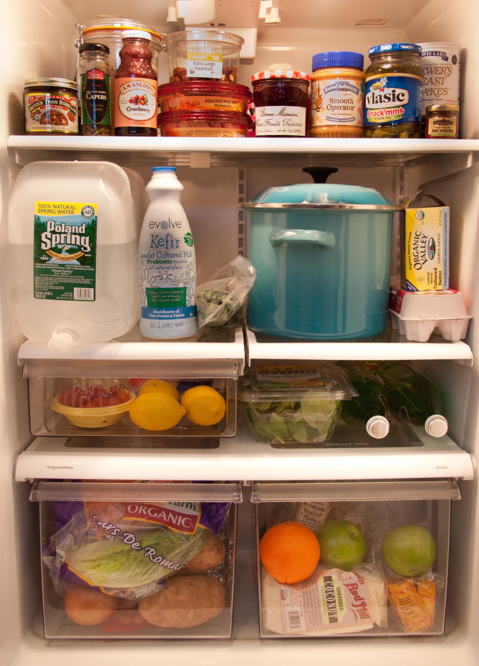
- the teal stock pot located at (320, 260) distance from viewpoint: 1061 mm
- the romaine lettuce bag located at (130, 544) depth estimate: 1099 mm
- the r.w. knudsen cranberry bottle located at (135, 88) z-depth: 1060 mm
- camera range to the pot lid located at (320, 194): 1046 mm
